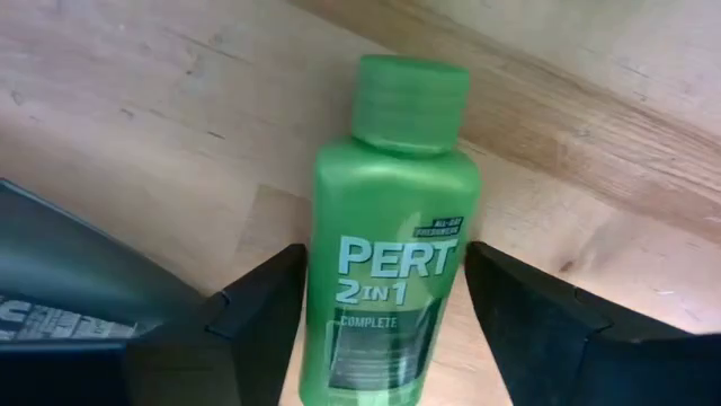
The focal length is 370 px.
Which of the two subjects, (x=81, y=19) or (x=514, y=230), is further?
(x=514, y=230)

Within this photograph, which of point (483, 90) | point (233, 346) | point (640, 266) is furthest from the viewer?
point (640, 266)

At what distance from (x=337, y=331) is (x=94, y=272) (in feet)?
0.18

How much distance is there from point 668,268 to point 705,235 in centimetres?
1.3

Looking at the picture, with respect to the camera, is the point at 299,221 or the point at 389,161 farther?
the point at 299,221

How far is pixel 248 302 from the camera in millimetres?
69

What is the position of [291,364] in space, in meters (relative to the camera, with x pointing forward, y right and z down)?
(0.125, -0.023, 0.056)

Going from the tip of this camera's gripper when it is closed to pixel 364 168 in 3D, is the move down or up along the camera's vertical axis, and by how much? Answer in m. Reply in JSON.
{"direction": "up", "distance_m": 0.025}

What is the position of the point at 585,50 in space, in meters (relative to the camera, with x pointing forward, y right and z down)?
(0.078, 0.049, -0.032)

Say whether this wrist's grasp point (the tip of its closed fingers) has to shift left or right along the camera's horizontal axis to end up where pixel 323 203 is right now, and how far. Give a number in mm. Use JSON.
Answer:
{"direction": "left", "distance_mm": 18}

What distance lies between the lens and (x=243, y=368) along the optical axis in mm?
62

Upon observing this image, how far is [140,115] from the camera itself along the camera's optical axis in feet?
0.28

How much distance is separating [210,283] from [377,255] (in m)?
0.06

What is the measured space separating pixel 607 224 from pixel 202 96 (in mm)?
108

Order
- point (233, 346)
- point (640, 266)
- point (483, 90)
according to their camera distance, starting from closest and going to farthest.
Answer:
point (233, 346)
point (483, 90)
point (640, 266)

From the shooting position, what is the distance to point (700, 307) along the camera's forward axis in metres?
0.11

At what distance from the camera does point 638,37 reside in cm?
7.6

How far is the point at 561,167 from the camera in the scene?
0.296ft

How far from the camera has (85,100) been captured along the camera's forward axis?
83mm

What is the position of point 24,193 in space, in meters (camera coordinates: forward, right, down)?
(0.080, -0.073, -0.002)

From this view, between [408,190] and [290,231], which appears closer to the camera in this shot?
[408,190]

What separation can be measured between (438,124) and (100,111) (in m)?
0.08

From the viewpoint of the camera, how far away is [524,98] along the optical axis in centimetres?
8.2

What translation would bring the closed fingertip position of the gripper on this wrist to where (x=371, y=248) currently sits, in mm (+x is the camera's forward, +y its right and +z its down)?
(-32, -8, -9)

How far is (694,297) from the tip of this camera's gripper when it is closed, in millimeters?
91

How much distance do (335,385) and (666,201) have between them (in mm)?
98

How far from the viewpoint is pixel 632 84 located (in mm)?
81
